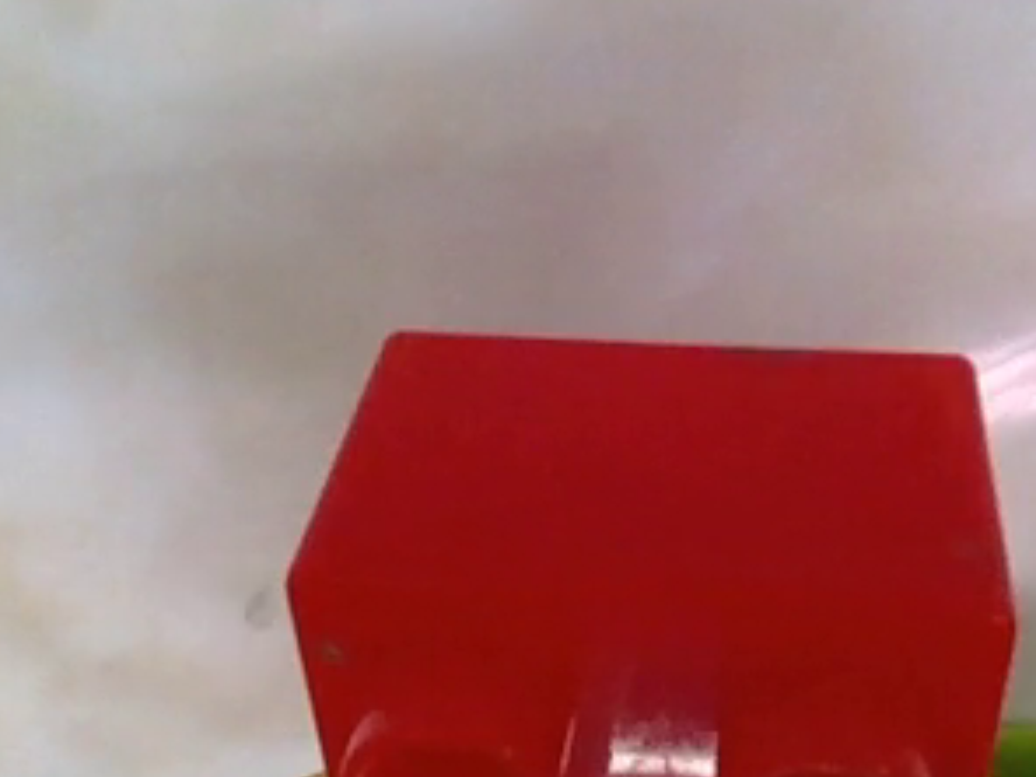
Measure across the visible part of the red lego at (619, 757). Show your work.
Physical size ≈ 3.1 cm
Endpoints: (327, 757), (988, 757)
Size in the image = 988 − 327 = 661 px
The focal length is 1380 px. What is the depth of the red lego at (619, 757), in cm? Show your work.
Depth = focal length × physical size ÷ size in the image = 1380 × 3.1 ÷ 661 = 6.5 cm
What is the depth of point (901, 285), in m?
0.117
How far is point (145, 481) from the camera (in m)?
0.125
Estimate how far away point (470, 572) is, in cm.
6.1
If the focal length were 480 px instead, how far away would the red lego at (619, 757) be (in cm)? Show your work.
Depth = focal length × physical size ÷ size in the image = 480 × 3.1 ÷ 661 = 2.3 cm
